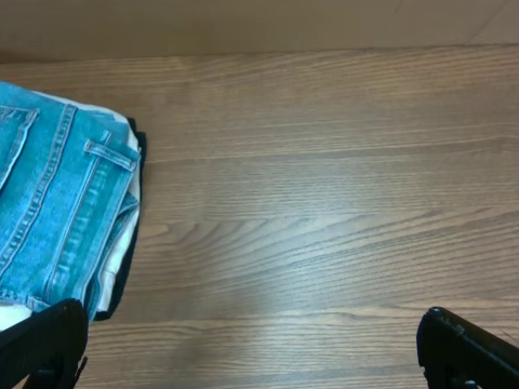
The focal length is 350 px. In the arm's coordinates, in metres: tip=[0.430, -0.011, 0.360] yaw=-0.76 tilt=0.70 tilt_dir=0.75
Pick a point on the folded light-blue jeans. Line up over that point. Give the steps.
Folded light-blue jeans: at (7, 195)
Where the gripper would land: (238, 290)
Gap right in the image ~ -0.224 m
Gap up in the image ~ 0.089 m
Image right, in the arm's axes = (cos(yaw), sin(yaw)) = (cos(-0.76), sin(-0.76)) = (0.725, -0.689)
Image up, in the arm's axes = (-sin(yaw), cos(yaw)) = (0.689, 0.725)
Move = gap right * image right + gap up * image up = -0.224 * (0.725, -0.689) + 0.089 * (0.689, 0.725) = (-0.101, 0.219) m
Target = tip + move = (0.430, -0.011) + (-0.101, 0.219) = (0.329, 0.208) m
Distance to move = sqrt((-0.101)**2 + 0.219**2) = 0.241 m
Already lined up (within 0.02 m)? 0.241 >= 0.02, so no
